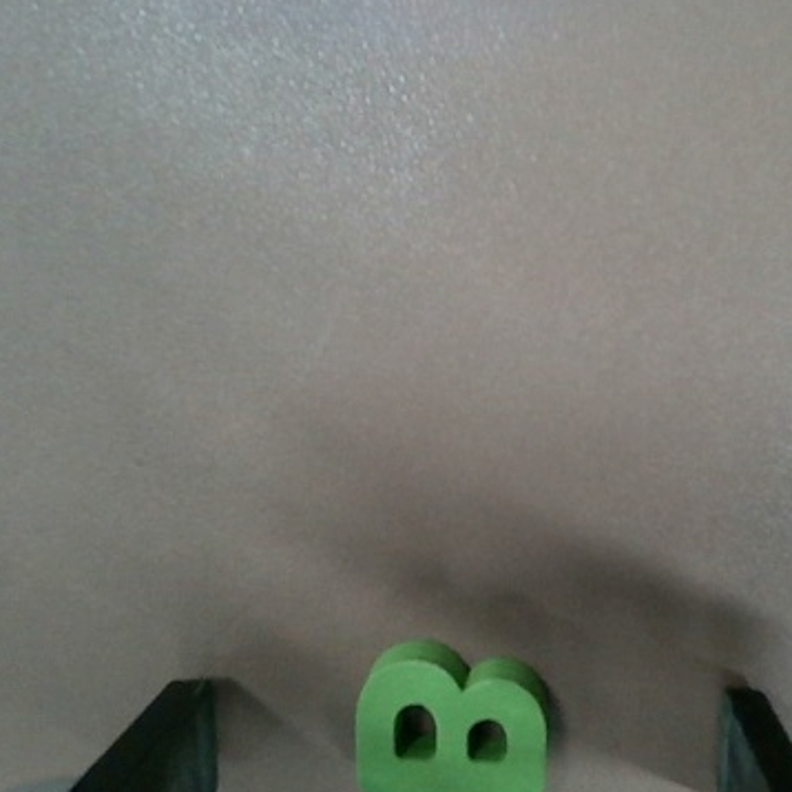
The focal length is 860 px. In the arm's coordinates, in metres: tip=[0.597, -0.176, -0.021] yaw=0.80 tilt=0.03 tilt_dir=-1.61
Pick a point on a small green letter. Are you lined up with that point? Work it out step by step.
Small green letter: at (454, 733)
Where the gripper would land: (468, 729)
Error right in the image ≈ 0.000 m
Error up in the image ≈ 0.011 m
Image right, in the arm's axes = (cos(yaw), sin(yaw)) = (cos(0.80), sin(0.80)) = (0.697, 0.717)
Image up, in the arm's axes = (-sin(yaw), cos(yaw)) = (-0.717, 0.697)
Move = error right · image right + error up · image up = 0.000 · (0.697, 0.717) + 0.011 · (-0.717, 0.697) = (-0.008, 0.008) m
Goal = tip + move = (0.597, -0.176) + (-0.008, 0.008) = (0.589, -0.168) m
Distance to move = √((-0.008)² + 0.008²) = 0.011 m
Lined up (within 0.02 m)? 0.011 < 0.02, so yes
